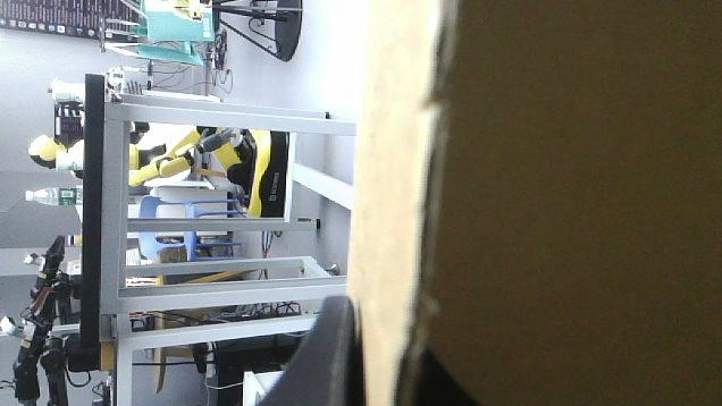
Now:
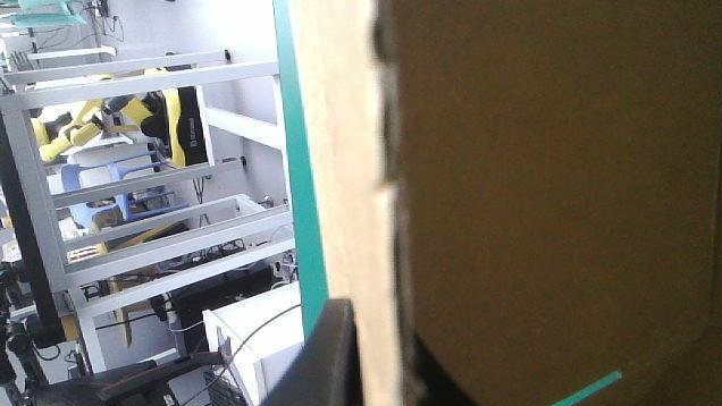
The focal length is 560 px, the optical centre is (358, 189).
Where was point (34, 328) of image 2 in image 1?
[72, 347]
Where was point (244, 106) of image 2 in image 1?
[332, 168]
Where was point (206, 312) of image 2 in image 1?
[248, 373]
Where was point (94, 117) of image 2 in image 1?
[187, 152]
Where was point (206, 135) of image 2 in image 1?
[287, 190]
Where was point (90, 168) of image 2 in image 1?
[168, 203]
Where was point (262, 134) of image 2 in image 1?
[344, 195]
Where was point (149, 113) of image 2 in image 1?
[238, 161]
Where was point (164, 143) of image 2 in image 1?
[244, 192]
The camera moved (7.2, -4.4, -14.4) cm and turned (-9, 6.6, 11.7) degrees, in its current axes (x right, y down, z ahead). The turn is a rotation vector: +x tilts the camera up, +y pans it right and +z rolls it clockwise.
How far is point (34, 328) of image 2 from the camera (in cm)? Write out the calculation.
In image 1: (72, 347)
Lens distortion: small
With the camera's turn undone = (72, 347) rotated by (9, -6.6, -11.7) degrees = (31, 325)
Disparity in x = 31 − 34 = -3 px, too small to triangulate
Depth by eye ≈ 148.3 cm
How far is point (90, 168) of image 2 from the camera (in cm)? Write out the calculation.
In image 1: (168, 203)
Lens distortion: small
With the camera's turn undone = (168, 203) rotated by (9, -6.6, -11.7) degrees = (91, 161)
Disparity in y = 161 − 168 = -7 px, too small to triangulate
Depth by eye ≈ 345.4 cm
